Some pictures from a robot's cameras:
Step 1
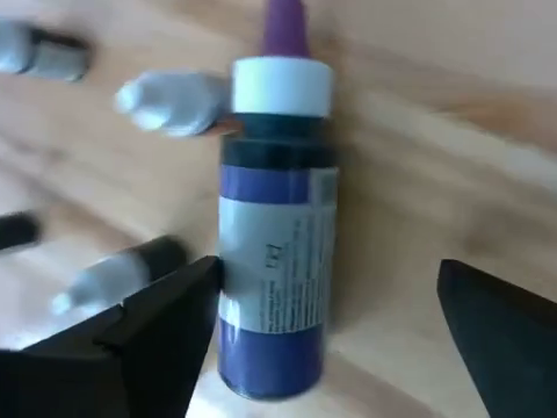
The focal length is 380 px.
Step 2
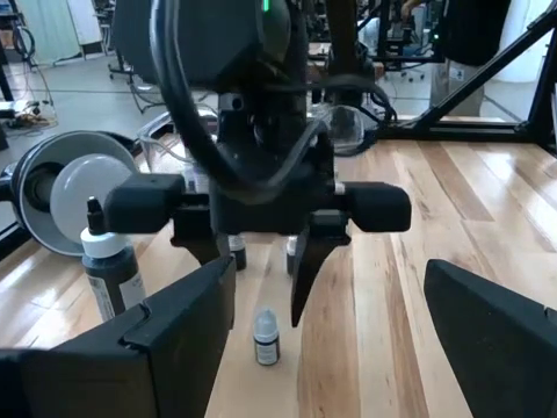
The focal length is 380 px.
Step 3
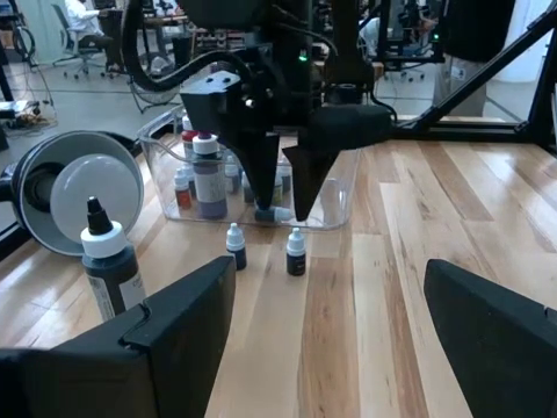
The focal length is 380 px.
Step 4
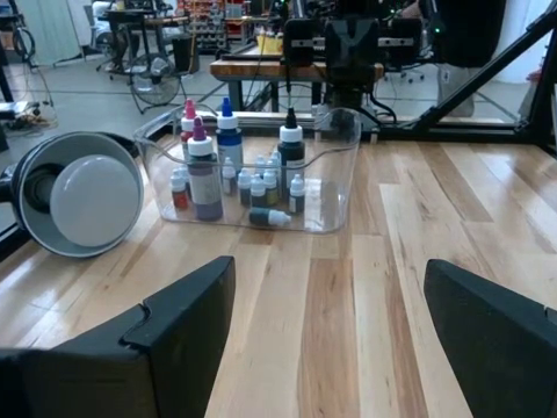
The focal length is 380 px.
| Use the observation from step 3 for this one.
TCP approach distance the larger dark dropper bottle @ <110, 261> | 0.133m |
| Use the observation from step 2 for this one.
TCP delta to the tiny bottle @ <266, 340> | Left by 0.037m, down by 0.120m and forward by 0.121m |
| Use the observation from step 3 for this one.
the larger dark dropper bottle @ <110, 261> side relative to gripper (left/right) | Left |
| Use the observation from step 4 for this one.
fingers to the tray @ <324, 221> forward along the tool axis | 0.309m |
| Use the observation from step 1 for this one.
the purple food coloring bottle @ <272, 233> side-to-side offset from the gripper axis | Left by 0.018m |
